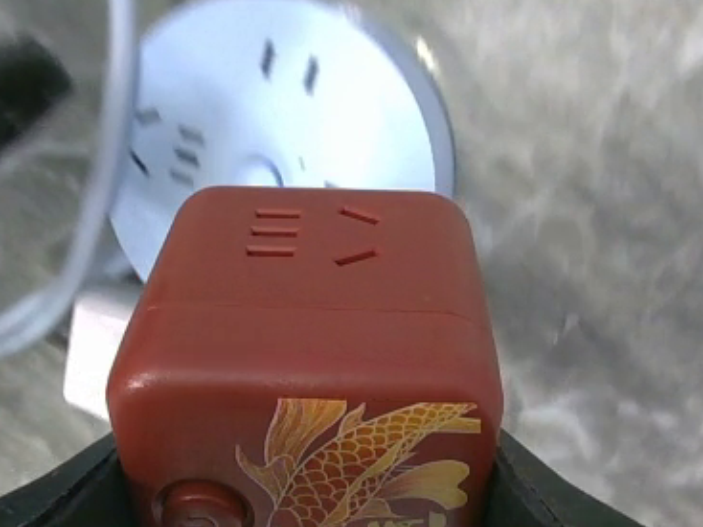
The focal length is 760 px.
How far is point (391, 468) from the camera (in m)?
0.110
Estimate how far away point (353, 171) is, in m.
0.201
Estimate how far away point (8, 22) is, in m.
0.246
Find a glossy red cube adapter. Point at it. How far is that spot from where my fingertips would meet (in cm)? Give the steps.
Where the fingertips would meet: at (310, 431), depth ≈ 14.9 cm
Glossy red cube adapter: at (305, 389), depth ≈ 10.2 cm
Forward = object depth - fingertip depth = 10.2 - 14.9 = -4.7 cm
Right of the fingertips ≈ 0.1 cm
Down from the fingertips ≈ -1.1 cm
Total distance = sqrt(forward^2 + right^2 + down^2) = sqrt((-4.7)^2 + 0.1^2 + (-1.1)^2) = 4.8 cm
